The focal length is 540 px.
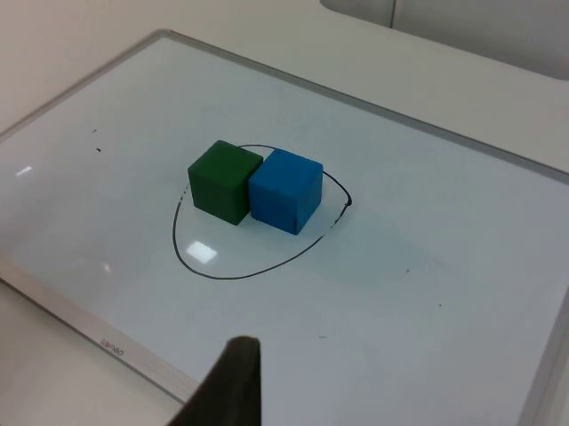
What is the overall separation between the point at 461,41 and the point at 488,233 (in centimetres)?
36.5

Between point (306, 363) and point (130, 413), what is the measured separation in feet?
0.433

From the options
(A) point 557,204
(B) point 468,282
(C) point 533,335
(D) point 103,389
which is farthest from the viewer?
(A) point 557,204

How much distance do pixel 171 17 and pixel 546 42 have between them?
19.66 inches

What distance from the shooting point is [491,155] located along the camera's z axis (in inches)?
22.61

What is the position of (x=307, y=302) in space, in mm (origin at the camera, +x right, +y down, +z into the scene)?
(20, 61, 449)

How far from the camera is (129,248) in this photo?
0.488 meters

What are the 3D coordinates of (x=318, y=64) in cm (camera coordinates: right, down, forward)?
(4.5, -21.1, 69.5)

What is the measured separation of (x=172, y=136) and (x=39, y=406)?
30.9cm

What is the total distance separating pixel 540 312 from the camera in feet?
1.461

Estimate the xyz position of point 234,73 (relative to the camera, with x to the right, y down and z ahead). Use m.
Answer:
(-0.061, -0.194, 0.676)

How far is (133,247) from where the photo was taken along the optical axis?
1.604 ft

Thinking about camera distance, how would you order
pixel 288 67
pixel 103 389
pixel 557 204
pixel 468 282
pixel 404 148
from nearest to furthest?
pixel 103 389 < pixel 468 282 < pixel 557 204 < pixel 404 148 < pixel 288 67

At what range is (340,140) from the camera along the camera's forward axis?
58.9 centimetres

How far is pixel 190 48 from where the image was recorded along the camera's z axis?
2.341 ft

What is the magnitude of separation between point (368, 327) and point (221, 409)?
1.187 feet

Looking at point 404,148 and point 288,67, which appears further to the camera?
point 288,67

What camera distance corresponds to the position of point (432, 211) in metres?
0.518

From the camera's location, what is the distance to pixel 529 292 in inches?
18.05

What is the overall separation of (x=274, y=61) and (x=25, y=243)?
37.7 cm

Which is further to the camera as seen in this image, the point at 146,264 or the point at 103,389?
the point at 146,264

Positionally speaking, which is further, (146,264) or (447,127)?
(447,127)

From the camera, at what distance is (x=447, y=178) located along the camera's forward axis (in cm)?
54.9
